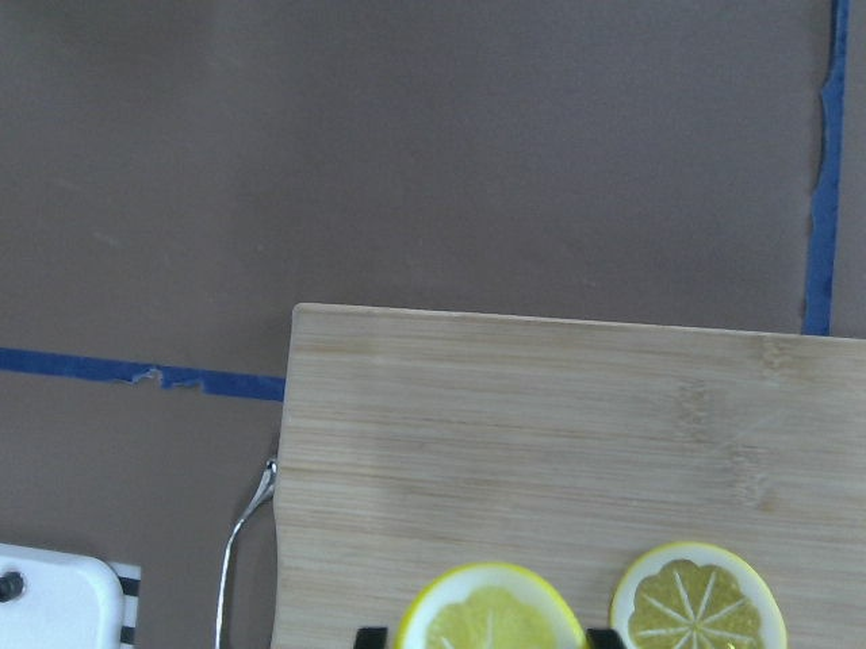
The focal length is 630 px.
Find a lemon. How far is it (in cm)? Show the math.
Pixel: (690, 595)
Opposite edges: (614, 595), (771, 595)
Size in the image = 771 - 614 = 157 px
Actual size ≈ 5.7 cm
Depth = focal length * actual size / size in the image = 630 * 5.7 / 157 = 22.9 cm
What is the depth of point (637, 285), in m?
0.258
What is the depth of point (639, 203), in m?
0.260
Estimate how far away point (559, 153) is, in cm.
26.5
